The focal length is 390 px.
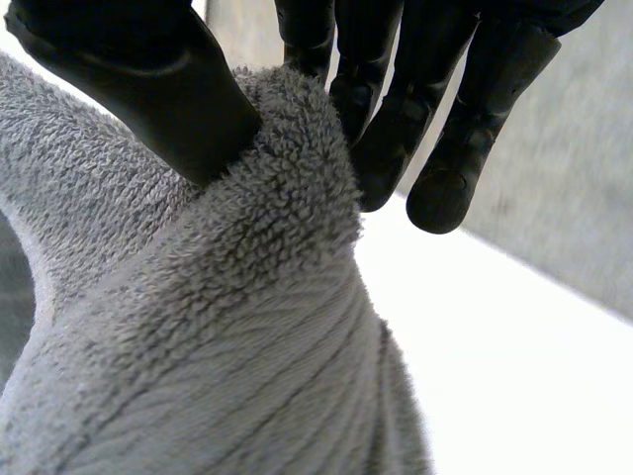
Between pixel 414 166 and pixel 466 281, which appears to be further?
pixel 414 166

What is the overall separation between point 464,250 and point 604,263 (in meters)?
0.20

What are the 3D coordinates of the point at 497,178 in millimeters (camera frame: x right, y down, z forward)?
(299, -90, 627)

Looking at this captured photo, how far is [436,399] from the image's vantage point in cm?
39.0

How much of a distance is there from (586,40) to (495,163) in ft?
0.64

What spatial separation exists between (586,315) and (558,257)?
0.09 meters

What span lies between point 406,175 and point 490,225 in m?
0.17

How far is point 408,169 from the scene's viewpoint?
0.72 meters

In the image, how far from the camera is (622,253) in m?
0.55

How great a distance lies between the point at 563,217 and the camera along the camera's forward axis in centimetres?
58.6

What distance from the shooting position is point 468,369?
1.405 ft

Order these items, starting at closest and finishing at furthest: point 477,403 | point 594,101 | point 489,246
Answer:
point 477,403, point 594,101, point 489,246

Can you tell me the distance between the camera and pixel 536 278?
24.20 inches

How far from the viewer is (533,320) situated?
52.4 cm

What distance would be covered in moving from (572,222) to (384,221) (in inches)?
11.01

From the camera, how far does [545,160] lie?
0.58 metres

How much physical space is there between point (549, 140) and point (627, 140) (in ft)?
0.30

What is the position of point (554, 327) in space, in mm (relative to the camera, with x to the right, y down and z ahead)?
(326, 125, 522)

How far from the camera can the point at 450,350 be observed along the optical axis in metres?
0.45

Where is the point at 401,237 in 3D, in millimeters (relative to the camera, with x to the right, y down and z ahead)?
(140, 4, 621)

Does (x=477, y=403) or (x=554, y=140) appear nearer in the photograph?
(x=477, y=403)

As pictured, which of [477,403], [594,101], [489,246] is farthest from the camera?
[489,246]

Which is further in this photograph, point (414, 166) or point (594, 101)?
point (414, 166)
